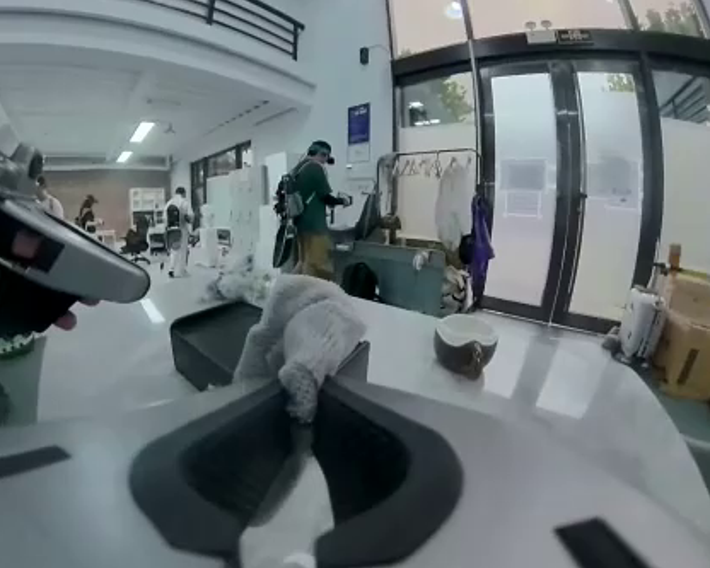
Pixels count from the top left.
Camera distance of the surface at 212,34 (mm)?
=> 1519 millimeters.
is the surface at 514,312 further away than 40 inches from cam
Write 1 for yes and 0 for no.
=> 1
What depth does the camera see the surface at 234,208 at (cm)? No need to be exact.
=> 349 centimeters.
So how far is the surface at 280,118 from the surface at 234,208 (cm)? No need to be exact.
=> 153 centimeters.
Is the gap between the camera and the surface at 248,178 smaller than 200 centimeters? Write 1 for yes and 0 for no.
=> 0
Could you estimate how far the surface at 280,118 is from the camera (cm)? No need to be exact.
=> 312 centimeters.
